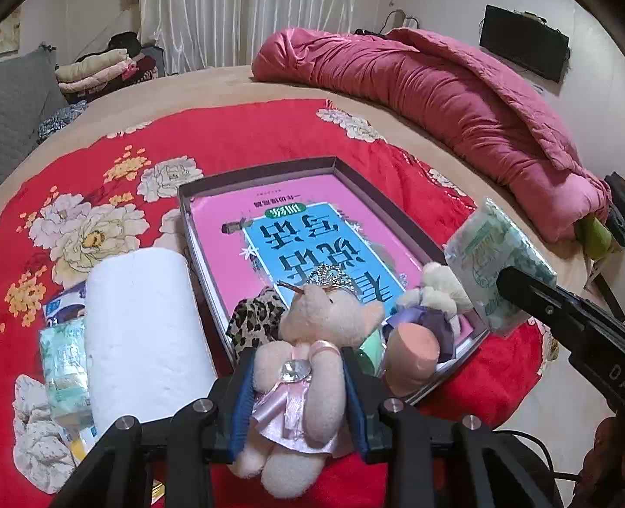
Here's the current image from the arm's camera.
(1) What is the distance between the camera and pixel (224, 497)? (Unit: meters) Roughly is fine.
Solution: 0.11 m
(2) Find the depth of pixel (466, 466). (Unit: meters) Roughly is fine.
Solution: 0.04 m
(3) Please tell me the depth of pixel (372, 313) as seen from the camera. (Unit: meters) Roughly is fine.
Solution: 0.14 m
